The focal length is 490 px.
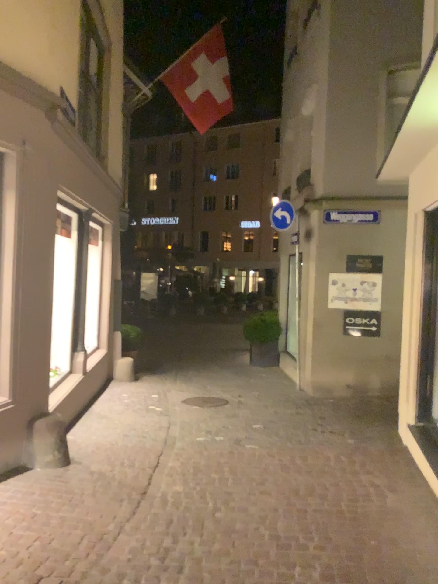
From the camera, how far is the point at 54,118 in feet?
15.2

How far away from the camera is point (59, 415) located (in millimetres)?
4750

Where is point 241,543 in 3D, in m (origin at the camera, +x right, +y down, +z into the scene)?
(0.15, 1.63, 3.07)

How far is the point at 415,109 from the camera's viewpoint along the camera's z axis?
3354 millimetres

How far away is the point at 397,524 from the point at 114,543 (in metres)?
1.92

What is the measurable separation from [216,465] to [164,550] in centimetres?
153

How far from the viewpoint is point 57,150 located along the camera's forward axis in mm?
4758

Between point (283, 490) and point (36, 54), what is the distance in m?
4.23

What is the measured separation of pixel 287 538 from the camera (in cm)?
314

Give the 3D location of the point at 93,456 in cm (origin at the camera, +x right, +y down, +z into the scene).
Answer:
(-117, 161, 457)

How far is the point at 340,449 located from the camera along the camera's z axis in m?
4.96

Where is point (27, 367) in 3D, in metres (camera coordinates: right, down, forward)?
(-1.67, 0.71, 4.25)

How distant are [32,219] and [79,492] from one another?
2.31 meters

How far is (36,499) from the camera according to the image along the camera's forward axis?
357 cm

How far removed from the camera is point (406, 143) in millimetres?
4195

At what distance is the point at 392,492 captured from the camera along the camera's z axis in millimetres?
3889
